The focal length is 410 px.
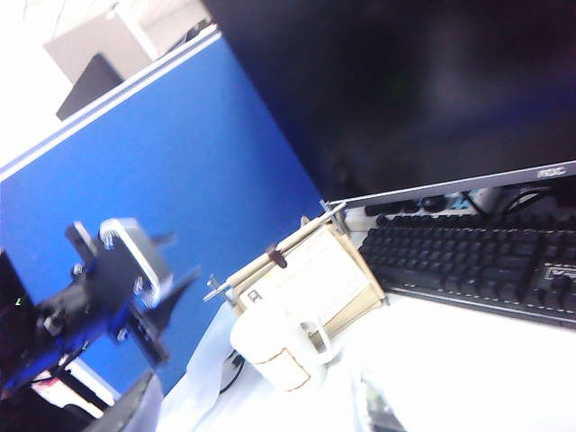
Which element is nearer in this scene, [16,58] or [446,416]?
[446,416]

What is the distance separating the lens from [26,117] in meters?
2.411

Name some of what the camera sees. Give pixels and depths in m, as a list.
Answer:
- keyboard [468, 256]: 0.528 m

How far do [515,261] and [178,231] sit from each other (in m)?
0.531

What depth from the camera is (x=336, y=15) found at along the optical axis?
1.406 ft

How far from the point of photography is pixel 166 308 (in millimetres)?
410

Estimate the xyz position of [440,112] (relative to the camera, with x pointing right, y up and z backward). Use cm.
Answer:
(15.7, 10.9, -43.8)

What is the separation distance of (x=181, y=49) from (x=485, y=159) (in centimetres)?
55.4

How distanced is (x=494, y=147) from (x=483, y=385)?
9.79 inches

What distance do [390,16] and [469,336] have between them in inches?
14.31

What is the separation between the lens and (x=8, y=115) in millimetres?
2357

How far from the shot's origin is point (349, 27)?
430 millimetres

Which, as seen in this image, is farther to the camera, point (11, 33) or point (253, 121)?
point (11, 33)

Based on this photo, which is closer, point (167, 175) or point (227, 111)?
point (167, 175)

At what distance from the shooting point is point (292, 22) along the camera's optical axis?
461mm

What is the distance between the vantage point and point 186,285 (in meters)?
0.441

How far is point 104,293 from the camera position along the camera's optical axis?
1.265 ft

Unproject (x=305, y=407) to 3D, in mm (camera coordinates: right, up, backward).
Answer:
(16, -250, -535)
